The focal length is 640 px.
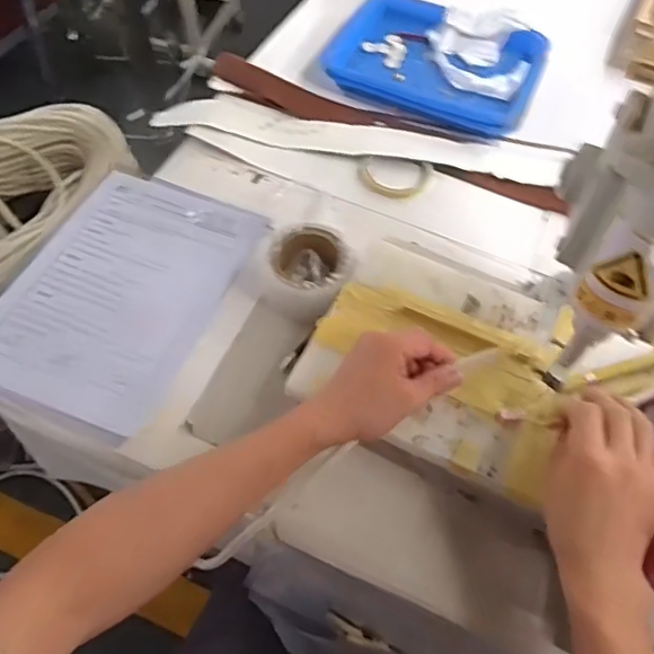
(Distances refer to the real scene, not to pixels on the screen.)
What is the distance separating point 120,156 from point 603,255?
87.0cm

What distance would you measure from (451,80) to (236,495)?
0.634 metres

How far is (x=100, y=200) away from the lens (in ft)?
2.441

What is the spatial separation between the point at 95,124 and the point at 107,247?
0.458 meters

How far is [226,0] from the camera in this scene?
190.0 centimetres

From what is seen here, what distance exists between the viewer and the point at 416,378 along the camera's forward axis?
522 millimetres

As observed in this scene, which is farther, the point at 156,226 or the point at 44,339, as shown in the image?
the point at 156,226

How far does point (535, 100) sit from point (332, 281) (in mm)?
422

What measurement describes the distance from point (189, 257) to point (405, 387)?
31.3 centimetres

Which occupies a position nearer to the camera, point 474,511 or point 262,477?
point 262,477

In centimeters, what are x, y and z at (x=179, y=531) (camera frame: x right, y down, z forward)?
(-10.4, 14.5, 46.1)

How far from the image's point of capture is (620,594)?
1.447 ft

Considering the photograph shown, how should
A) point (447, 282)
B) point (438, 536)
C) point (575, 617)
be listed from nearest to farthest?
point (575, 617) → point (438, 536) → point (447, 282)

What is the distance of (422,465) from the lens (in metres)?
0.581

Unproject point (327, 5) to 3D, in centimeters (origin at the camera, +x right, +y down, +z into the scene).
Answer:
(0.1, -50.3, 97.6)

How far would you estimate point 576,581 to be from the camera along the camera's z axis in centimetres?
45.2

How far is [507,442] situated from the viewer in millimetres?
545

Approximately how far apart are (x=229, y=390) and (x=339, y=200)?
10.95 inches

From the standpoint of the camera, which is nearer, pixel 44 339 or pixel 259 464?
pixel 259 464

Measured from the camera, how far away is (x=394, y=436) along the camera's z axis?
1.804 feet

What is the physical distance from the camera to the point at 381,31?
0.905m

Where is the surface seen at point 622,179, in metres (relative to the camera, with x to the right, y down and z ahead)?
(0.179, -0.089, 0.377)

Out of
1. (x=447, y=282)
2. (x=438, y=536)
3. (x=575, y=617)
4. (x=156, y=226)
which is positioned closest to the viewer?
(x=575, y=617)
